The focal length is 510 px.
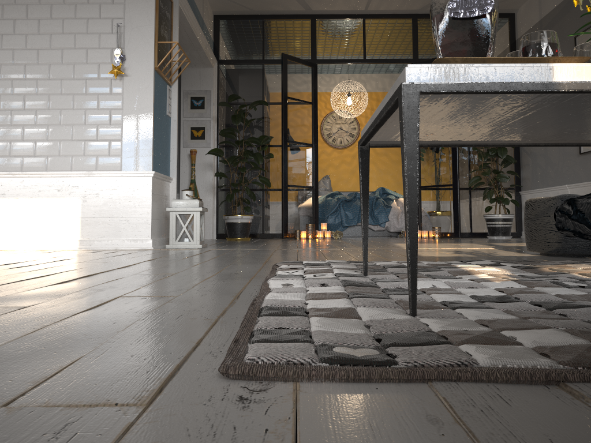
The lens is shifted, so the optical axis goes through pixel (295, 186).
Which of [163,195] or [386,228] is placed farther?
[386,228]

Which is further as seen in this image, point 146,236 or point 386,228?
point 386,228

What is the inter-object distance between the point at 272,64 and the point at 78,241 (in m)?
3.83

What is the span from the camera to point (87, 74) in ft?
13.0

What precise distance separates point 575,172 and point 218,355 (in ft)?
18.2

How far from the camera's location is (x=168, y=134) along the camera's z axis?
175 inches

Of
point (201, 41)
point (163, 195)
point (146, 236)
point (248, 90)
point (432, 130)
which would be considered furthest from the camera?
point (248, 90)

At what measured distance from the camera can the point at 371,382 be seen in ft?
2.02

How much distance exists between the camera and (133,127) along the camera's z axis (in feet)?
12.9

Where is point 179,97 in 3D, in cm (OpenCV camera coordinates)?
(-157, -121, 689)

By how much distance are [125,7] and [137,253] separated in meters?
1.97

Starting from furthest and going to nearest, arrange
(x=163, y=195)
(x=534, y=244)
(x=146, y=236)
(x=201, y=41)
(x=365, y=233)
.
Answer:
(x=201, y=41) → (x=163, y=195) → (x=146, y=236) → (x=534, y=244) → (x=365, y=233)

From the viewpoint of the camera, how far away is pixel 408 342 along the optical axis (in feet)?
2.48

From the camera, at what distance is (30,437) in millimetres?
463

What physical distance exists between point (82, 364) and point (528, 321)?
0.74 meters

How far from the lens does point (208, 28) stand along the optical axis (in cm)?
642

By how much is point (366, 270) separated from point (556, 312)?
0.71 m

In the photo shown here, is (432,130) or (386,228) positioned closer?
(432,130)

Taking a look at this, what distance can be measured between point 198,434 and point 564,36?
20.4ft

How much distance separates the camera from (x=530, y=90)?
3.26ft

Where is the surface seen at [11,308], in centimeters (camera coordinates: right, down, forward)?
(-65, 28, 117)

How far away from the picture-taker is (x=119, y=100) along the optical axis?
394 centimetres

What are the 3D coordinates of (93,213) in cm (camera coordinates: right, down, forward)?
(-154, 20, 390)
